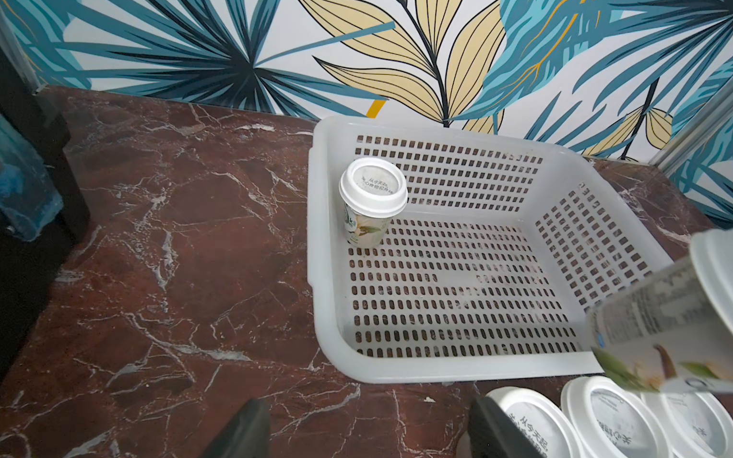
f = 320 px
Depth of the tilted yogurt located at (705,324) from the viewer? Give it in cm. 13.3
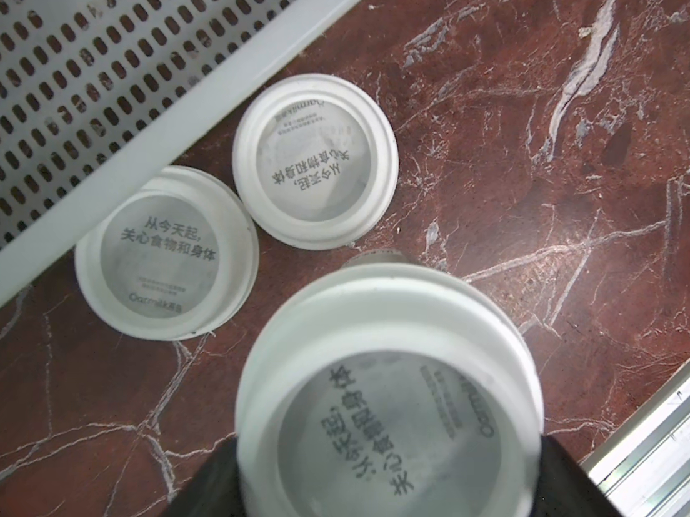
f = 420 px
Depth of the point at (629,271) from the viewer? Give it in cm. 25.4
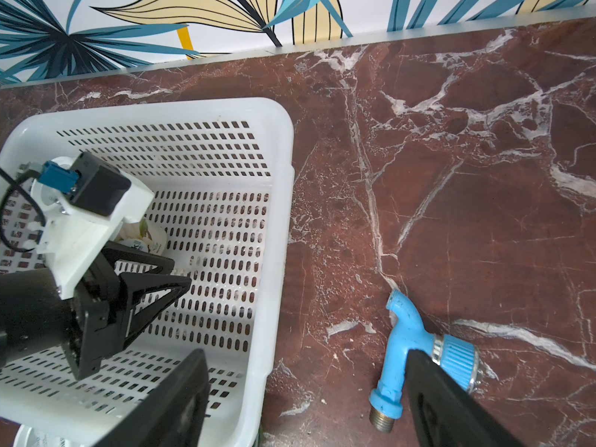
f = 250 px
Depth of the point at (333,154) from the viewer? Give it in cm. 31.0
